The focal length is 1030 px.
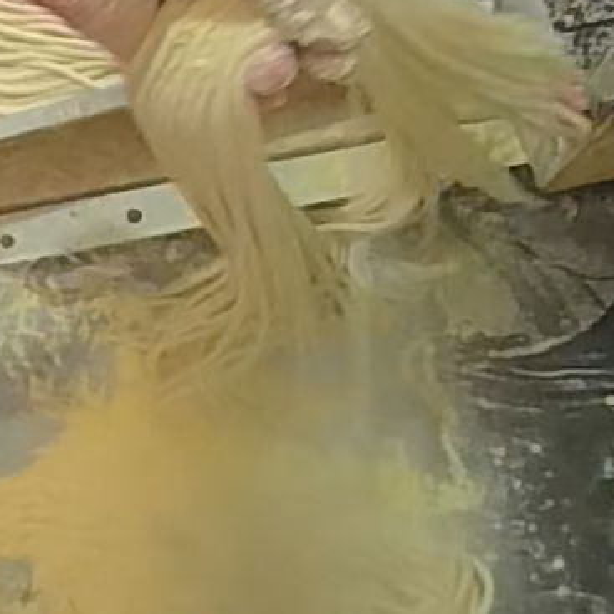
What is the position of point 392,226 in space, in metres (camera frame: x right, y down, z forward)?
(0.054, -0.051, 0.658)

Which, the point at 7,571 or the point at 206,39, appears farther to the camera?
the point at 7,571

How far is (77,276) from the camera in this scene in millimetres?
661

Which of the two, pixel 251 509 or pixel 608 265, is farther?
pixel 608 265

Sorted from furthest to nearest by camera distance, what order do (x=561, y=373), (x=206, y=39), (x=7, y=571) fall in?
1. (x=561, y=373)
2. (x=7, y=571)
3. (x=206, y=39)

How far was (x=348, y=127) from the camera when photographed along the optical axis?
2.086 feet

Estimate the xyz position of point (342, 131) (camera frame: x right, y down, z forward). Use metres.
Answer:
(0.022, -0.109, 0.637)

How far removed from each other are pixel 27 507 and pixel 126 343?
0.115m

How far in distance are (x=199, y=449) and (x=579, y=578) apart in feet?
0.792

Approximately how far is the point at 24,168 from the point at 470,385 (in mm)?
315

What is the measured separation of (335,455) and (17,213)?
0.808ft

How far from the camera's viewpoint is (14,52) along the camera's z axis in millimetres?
594

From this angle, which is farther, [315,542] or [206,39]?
[315,542]

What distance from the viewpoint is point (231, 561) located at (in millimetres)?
633

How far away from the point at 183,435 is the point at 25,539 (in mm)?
111

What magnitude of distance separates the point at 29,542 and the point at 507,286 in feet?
1.126

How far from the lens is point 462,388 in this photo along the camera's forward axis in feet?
2.232

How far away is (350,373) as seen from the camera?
0.671 meters

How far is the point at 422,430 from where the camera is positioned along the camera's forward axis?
670 mm

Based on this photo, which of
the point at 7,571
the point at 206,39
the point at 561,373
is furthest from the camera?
the point at 561,373

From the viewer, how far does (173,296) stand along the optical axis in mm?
660

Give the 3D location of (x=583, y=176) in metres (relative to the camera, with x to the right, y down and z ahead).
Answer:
(0.165, -0.079, 0.627)

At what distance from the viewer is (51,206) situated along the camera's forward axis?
0.608 meters
